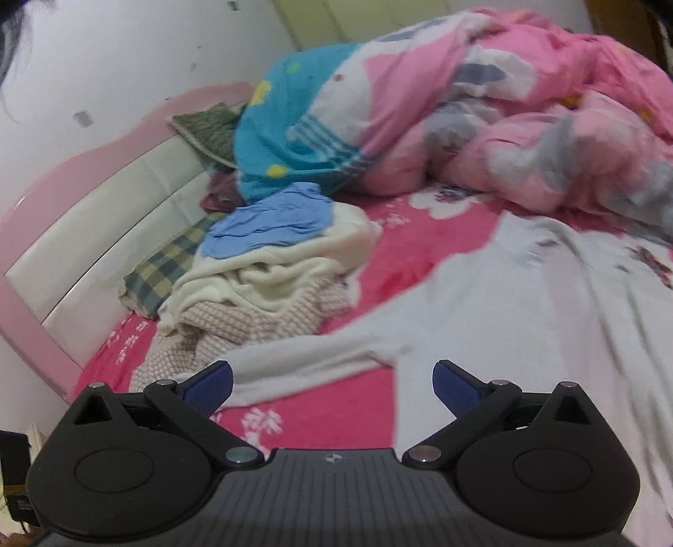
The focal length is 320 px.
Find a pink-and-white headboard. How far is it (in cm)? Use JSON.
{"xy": [99, 213], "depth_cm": 76.4}
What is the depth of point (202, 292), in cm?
50.5
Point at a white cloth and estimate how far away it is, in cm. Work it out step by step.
Position in the image: (265, 278)
Edge pixels: (258, 248), (281, 311)
Size in the image = √((281 - 258)² + (311 - 248)²) = 67 px
True size ≈ 10.7 cm
Distance = focal length · true size / size in the image = 320 · 10.7 / 67 = 51.1 cm
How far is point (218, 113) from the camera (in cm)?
101.3
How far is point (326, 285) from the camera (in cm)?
51.8
